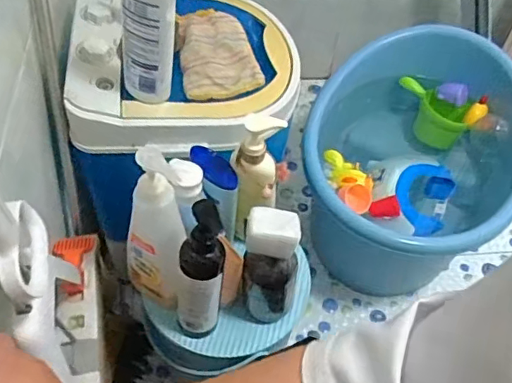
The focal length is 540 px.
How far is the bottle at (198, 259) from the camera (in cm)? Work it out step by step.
Endpoints: (205, 198), (199, 337)
Physical size ≈ 17.2 cm
Apparent size = √((205 - 199)² + (337 - 198)²) = 139 px
Depth = focal length · physical size / apparent size = 540 · 17.2 / 139 = 66.8 cm
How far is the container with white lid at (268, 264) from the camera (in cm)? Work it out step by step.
Endpoints: (273, 207), (267, 322)
Physical size ≈ 15.2 cm
Apparent size = √((273 - 267)² + (322 - 207)²) = 115 px
Depth = focal length · physical size / apparent size = 540 · 15.2 / 115 = 71.4 cm
